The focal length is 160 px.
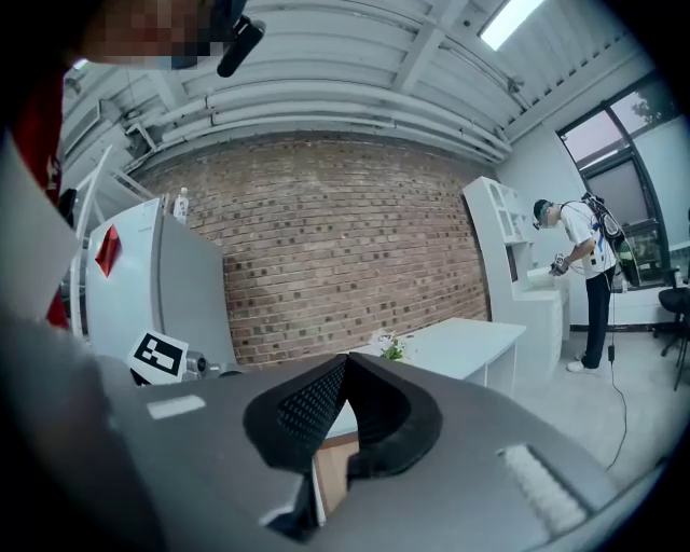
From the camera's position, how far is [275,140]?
1069 millimetres

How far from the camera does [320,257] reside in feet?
3.353

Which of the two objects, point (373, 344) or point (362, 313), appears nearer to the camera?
point (373, 344)

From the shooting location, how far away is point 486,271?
1243 mm

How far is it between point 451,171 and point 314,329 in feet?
6.686

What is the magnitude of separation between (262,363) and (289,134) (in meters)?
1.772

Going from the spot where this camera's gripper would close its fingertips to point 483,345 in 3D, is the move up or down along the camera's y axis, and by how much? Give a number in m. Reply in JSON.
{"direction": "down", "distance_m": 0.304}

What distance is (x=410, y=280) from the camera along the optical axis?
1.135 meters

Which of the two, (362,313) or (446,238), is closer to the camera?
(362,313)

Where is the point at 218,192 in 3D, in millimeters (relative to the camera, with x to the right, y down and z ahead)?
(-930, -589, 924)

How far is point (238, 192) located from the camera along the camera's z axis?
95.7 cm

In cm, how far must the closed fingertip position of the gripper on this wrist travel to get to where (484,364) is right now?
86.8

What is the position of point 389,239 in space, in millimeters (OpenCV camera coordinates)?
(310, -245, 1142)

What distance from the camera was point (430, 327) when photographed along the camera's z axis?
1101 mm

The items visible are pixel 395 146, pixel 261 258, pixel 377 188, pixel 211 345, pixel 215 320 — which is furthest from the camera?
pixel 395 146

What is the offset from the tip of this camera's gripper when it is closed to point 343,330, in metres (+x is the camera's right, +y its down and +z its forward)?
(-0.015, 0.304, 0.886)

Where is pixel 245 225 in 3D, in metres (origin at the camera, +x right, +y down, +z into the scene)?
(-0.665, -0.314, 0.943)

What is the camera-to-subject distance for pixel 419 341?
0.908 meters

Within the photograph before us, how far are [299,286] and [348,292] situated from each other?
313 millimetres

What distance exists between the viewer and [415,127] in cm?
119.9

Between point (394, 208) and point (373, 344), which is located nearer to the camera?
point (373, 344)

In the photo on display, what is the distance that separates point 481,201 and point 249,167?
198.2 cm

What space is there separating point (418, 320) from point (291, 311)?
2.903 feet

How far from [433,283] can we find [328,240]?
2.821 ft

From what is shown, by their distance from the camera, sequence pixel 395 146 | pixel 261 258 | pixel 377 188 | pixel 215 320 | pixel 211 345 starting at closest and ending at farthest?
pixel 211 345 → pixel 215 320 → pixel 261 258 → pixel 377 188 → pixel 395 146

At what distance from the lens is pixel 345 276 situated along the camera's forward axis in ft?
3.412

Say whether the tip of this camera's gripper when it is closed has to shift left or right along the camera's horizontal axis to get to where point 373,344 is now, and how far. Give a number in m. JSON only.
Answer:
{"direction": "right", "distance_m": 0.119}
